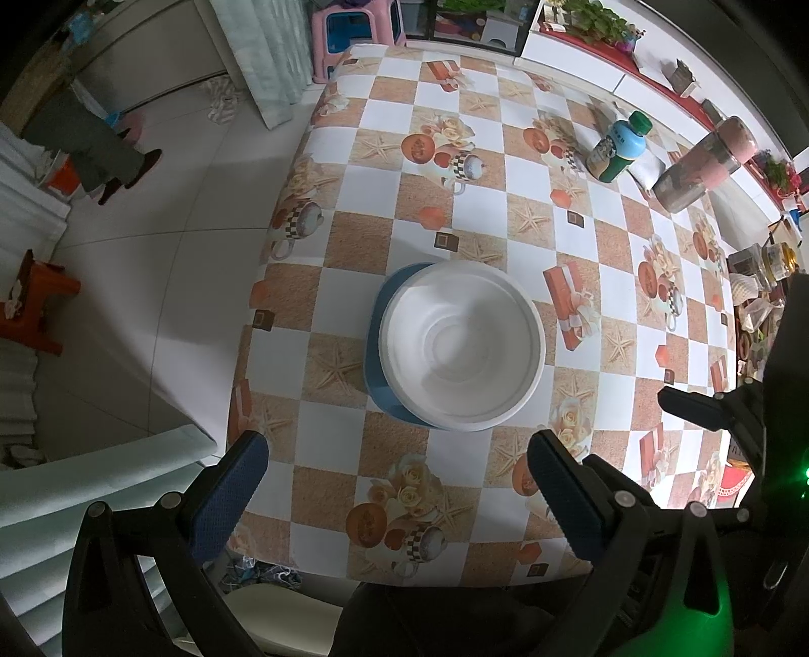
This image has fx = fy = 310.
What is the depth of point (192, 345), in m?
0.84
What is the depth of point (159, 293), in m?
0.85
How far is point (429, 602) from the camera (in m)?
0.24
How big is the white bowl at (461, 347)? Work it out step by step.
Actual span ≈ 13.3 cm
Edge pixels: (458, 259), (465, 431)
Apparent span = √((465 − 458)² + (431 − 259)²) = 172 px
